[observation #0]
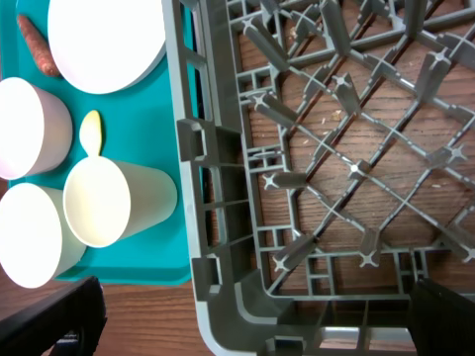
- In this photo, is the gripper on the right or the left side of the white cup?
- right
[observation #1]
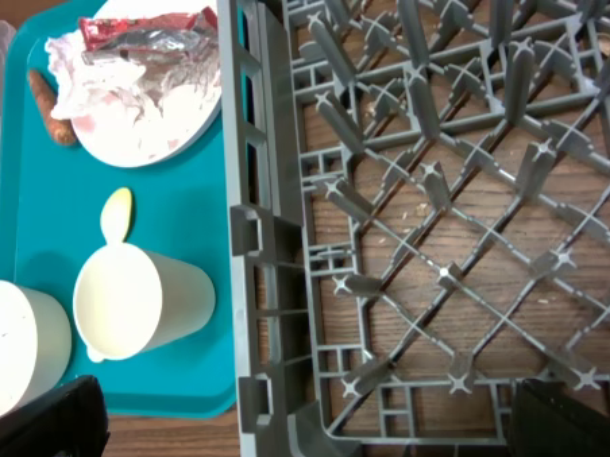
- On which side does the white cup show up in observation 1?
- left
